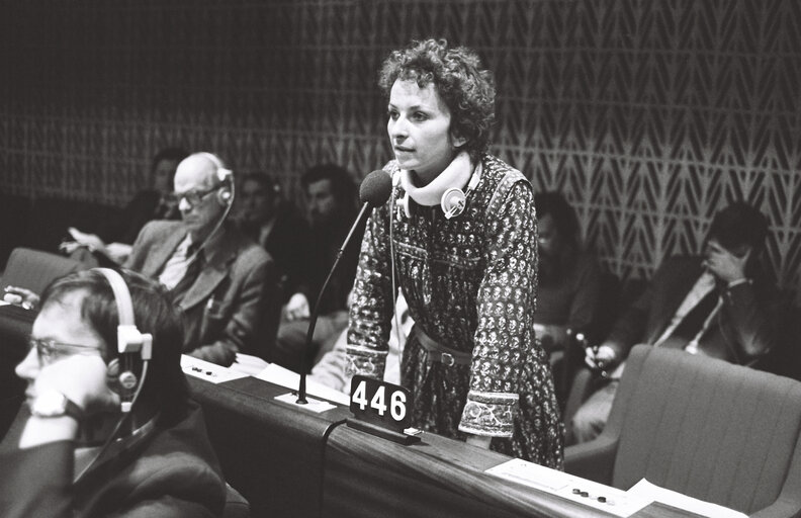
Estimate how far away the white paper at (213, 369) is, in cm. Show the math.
Edges: (181, 356), (246, 377)
True size: about 15.6 cm
Apparent size = sqrt((246 - 181)^2 + (377 - 356)^2) = 68 px
Focal length: about 2110 px
Depth = focal length * true size / apparent size = 2110 * 15.6 / 68 = 484.1 cm
